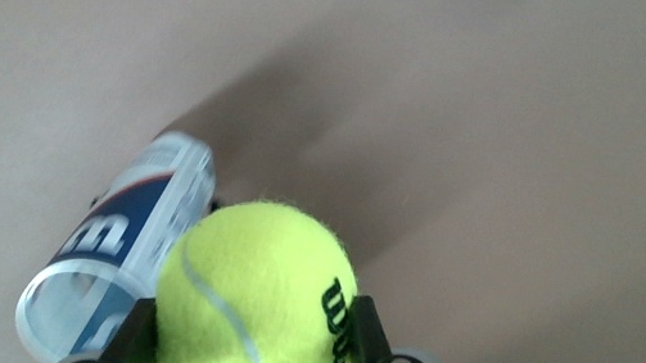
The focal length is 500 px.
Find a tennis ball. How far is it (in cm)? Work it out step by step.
Pixel: (256, 289)
Endpoints: (157, 309), (347, 327)
Size in the image = sqrt((347 - 157)**2 + (327 - 309)**2) = 191 px
True size ~ 5.3 cm
Distance from the camera = focal length * true size / size in the image = 500 * 5.3 / 191 = 13.9 cm
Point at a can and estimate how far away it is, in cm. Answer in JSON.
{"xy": [76, 302], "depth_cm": 26.6}
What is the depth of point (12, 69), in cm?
41.8
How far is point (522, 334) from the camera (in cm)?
50.7
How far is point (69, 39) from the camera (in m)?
0.412
